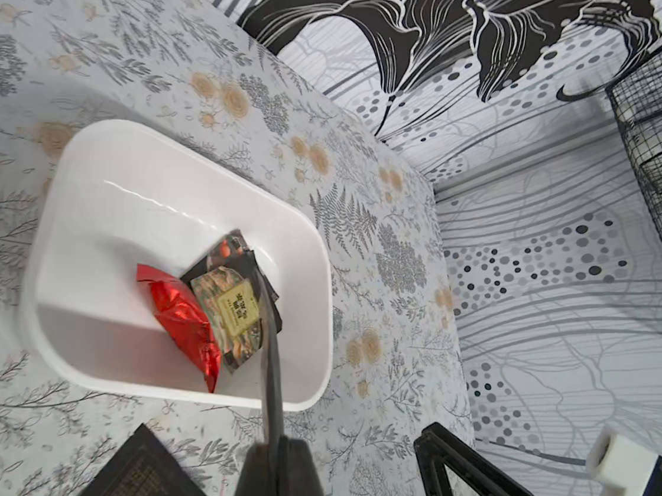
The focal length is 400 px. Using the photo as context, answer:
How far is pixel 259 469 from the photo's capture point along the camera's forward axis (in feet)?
0.27

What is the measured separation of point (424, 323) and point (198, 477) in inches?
17.26

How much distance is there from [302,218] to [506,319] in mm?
542

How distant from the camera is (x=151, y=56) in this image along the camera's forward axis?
35.7cm

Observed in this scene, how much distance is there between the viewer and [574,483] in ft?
2.21

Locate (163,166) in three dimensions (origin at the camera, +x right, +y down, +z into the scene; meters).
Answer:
(-0.129, -0.059, 0.288)

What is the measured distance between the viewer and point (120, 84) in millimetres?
323

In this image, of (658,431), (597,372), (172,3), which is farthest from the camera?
(597,372)

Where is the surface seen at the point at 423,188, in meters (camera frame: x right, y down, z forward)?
(0.171, -0.110, 0.807)

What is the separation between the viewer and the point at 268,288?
1.295ft

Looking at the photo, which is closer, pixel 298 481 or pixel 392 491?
pixel 298 481

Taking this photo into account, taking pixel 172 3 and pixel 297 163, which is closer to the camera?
pixel 172 3

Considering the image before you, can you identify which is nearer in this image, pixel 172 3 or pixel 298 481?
pixel 298 481

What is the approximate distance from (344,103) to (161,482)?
54.2 centimetres

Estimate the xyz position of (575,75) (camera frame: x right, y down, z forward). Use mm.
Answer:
(358, -244, 652)

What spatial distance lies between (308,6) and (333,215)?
24.7 centimetres

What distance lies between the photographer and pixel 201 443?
30.7 centimetres

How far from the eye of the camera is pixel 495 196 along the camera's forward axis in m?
0.83

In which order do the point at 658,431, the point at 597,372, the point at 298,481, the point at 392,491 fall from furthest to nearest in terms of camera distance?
1. the point at 597,372
2. the point at 658,431
3. the point at 392,491
4. the point at 298,481

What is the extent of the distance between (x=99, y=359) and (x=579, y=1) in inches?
25.65

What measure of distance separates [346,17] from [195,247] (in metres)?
0.35

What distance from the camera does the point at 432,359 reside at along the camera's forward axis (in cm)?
64.7

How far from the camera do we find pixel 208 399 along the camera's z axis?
24.7 centimetres
